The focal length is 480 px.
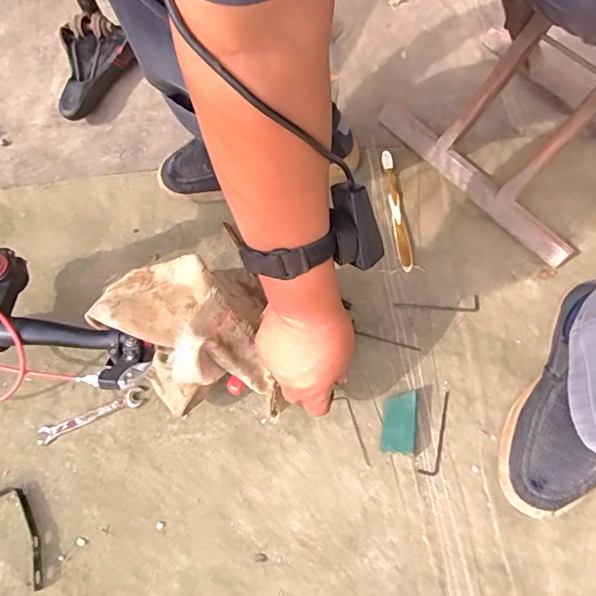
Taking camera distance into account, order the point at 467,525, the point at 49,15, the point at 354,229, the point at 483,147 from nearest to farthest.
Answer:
the point at 354,229 < the point at 467,525 < the point at 483,147 < the point at 49,15

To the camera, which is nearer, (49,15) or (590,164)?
(590,164)

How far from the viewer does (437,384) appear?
21.14 inches

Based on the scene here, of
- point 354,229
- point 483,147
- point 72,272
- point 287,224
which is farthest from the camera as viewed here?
point 483,147

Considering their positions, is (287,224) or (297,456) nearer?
(287,224)

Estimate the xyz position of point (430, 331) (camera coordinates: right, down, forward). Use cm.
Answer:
(15.7, 4.0, 56.6)

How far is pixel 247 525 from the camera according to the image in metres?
0.474

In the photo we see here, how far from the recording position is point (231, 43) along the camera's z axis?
0.247 metres

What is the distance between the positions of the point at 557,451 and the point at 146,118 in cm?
68.6

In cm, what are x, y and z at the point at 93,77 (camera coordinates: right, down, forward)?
(-30.5, -32.8, 71.4)

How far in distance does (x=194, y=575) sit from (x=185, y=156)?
47.6 cm

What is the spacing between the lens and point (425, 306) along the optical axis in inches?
22.91

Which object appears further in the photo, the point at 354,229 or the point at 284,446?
the point at 284,446

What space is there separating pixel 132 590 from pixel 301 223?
15.04 inches

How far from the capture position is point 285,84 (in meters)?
0.272

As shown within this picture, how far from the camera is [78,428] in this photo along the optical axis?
51.8 centimetres

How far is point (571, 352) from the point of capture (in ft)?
1.514

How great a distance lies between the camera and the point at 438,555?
0.460m

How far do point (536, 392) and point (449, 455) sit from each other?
109mm

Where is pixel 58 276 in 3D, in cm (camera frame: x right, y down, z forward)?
(-30.3, -2.8, 60.8)

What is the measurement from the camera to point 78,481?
19.51 inches

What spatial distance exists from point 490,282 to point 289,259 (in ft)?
1.140

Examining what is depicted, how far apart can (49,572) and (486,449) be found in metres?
0.451
